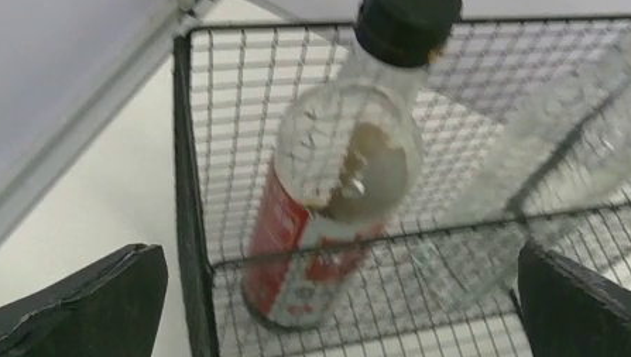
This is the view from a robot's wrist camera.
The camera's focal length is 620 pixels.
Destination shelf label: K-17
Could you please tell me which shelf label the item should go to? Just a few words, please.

K-17

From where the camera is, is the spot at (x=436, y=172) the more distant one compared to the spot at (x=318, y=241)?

Yes

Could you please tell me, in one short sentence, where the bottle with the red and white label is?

It is in the black wire basket.

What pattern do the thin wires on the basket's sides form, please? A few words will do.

A grid of small openings

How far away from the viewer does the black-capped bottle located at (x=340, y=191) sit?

24.9 centimetres

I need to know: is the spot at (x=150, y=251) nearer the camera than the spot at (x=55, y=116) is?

Yes

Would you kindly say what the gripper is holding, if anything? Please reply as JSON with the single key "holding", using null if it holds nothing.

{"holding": null}

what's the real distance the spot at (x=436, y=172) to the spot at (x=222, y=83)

20.5 centimetres

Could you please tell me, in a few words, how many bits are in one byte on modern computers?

Eight bits

